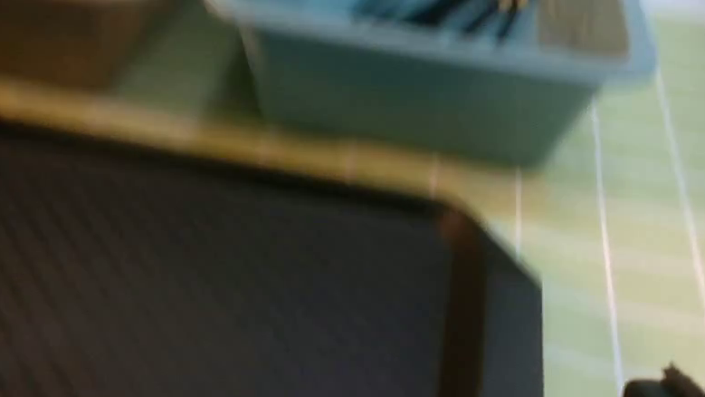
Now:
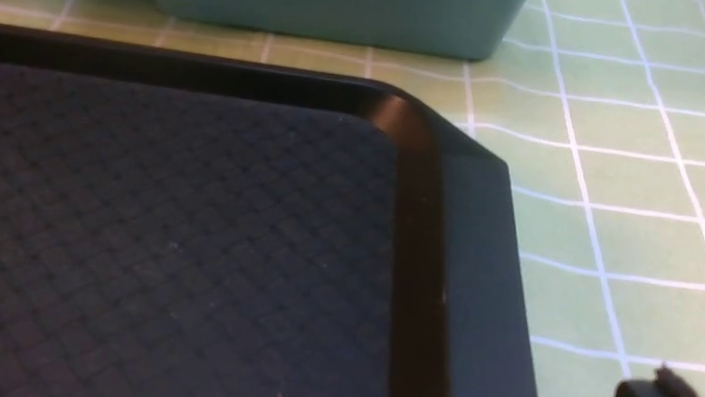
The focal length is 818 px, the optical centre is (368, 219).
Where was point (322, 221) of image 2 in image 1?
[386, 314]
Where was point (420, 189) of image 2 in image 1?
[467, 292]
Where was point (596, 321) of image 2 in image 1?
out of view
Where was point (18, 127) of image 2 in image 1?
[151, 224]
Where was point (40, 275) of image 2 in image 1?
[167, 351]
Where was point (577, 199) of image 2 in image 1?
[604, 300]
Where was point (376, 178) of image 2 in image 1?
[432, 277]
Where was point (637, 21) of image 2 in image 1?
[677, 131]
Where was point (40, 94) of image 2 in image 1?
[168, 196]
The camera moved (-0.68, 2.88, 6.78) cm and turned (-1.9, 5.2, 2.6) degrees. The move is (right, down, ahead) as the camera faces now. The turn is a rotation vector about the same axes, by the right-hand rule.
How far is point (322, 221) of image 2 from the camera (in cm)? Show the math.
Same point in image 1: (386, 314)
Lens distortion: small
Without the rotation = (386, 314) rotated by (1.9, -5.2, -2.6) degrees = (315, 288)
Parallax in y = 288 − 221 = 67 px
Pixels from centre = 288 − 219 = 69 px
Depth = (focal length × move down − pixels from centre × move ahead) / parallax = (818 × 2.88 − 69 × 6.78) / 67 = (2355.84 − 467.82) / 67 = 1888.02 / 67 = 28.2 cm
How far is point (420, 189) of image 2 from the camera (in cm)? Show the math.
Same point in image 1: (467, 292)
Lens distortion: small
Without the rotation = (467, 292) rotated by (1.9, -5.2, -2.6) degrees = (395, 261)
Parallax in y = 261 − 189 = 72 px
Pixels from centre = 261 − 219 = 42 px
Depth = (focal length × move down − pixels from centre × move ahead) / parallax = (818 × 2.88 − 42 × 6.78) / 72 = (2355.84 − 284.76) / 72 = 2071.08 / 72 = 28.8 cm
